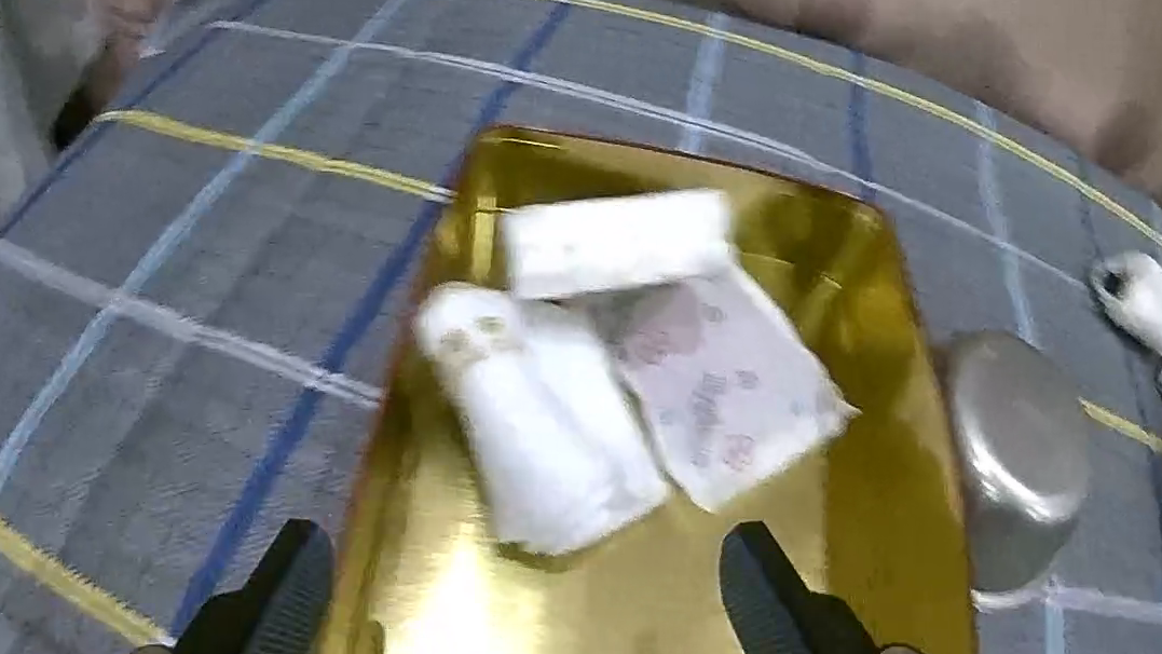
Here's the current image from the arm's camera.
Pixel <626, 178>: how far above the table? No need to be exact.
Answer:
Its height is 3 centimeters.
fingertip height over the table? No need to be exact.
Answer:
I'd estimate 7 centimeters.
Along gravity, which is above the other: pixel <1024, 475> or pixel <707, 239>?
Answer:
Pixel <707, 239> is higher.
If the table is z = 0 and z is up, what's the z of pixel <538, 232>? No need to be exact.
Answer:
Its height is 6 centimeters.
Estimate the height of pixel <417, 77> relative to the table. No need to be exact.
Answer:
Its height is 0 centimeters.
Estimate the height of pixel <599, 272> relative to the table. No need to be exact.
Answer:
It's 6 centimeters up.
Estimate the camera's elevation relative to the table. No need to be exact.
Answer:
The camera is at 20 centimeters.
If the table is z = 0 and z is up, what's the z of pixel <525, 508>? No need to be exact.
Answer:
It's 3 centimeters up.
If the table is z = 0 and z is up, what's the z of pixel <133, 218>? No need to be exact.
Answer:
It's 0 centimeters up.
